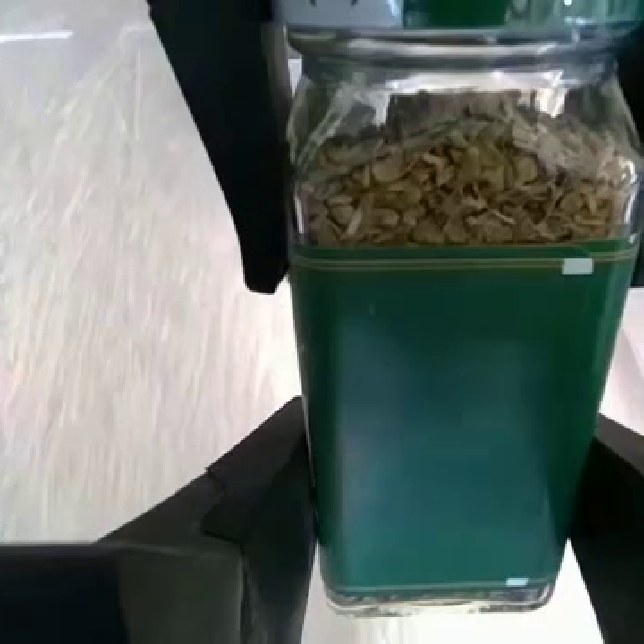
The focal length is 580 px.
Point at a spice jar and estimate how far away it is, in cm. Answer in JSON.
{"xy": [457, 360], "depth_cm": 7.8}
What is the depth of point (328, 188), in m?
0.070
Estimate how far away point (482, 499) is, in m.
0.090
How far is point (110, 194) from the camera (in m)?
0.367
